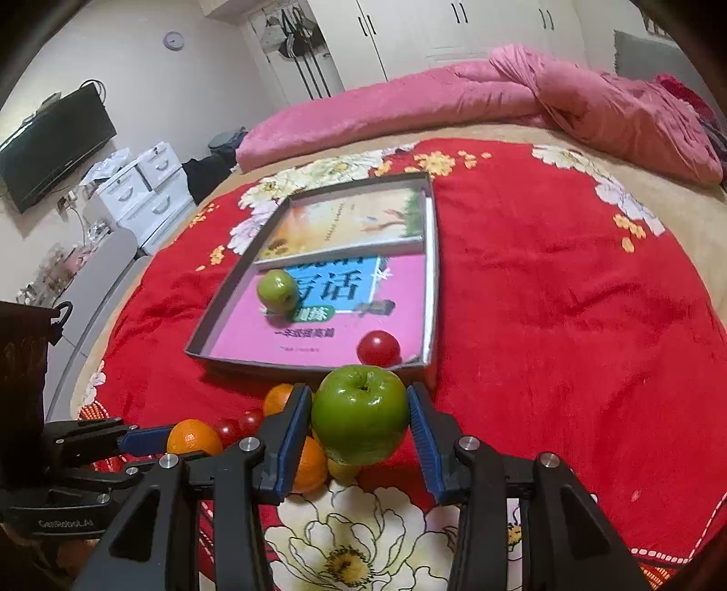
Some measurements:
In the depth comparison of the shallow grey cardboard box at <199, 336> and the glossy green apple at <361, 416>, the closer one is the glossy green apple.
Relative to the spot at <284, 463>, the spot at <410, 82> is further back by 76 cm.
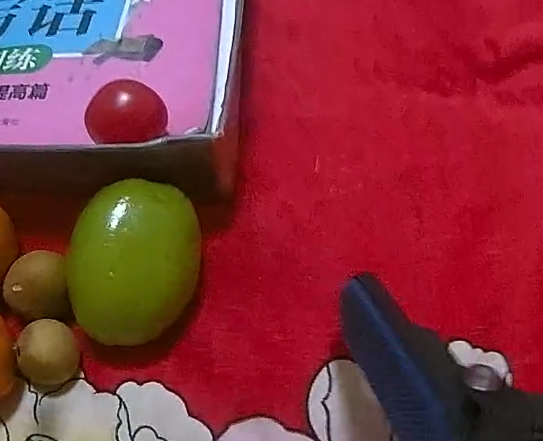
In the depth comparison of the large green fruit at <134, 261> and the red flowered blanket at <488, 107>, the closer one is the large green fruit.
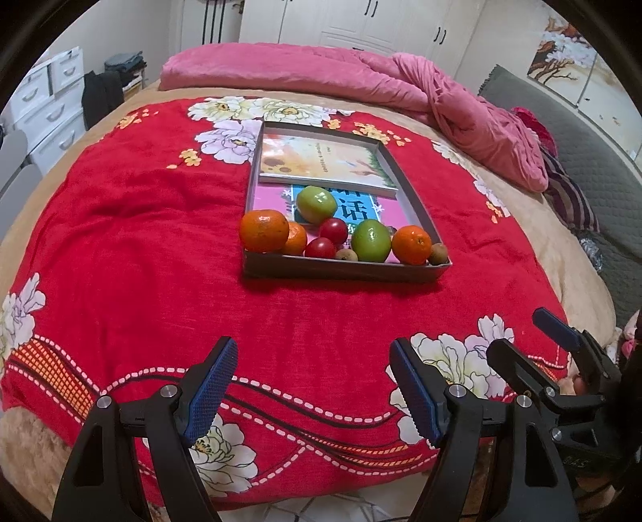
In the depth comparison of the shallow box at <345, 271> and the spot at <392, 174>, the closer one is the shallow box at <345, 271>.
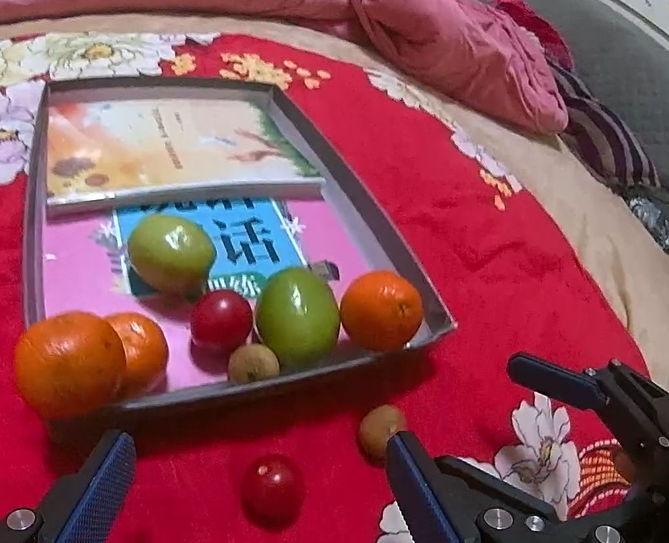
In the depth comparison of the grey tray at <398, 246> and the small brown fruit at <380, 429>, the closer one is the small brown fruit.
